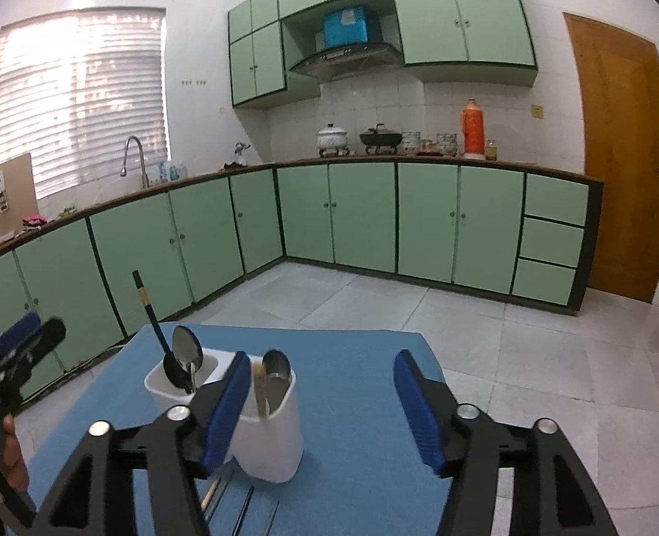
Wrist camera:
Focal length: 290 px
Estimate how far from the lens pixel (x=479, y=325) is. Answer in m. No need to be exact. 1.3
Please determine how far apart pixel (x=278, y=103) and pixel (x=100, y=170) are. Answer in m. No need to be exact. 1.6
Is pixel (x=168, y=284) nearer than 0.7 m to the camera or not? No.
